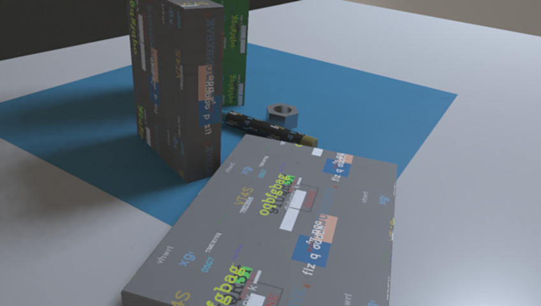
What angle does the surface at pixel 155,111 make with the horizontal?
90 deg
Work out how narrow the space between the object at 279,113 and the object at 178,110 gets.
9.3 centimetres
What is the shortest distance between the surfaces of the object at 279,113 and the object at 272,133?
1.4 centimetres
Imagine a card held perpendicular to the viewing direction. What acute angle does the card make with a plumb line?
29 deg
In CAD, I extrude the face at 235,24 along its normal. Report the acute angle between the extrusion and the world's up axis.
90 deg
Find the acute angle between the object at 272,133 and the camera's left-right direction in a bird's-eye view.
31 deg
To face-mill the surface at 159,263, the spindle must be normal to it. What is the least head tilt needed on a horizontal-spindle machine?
90 deg
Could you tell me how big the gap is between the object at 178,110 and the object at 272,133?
4.7 centimetres
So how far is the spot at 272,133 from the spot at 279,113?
3.9 centimetres
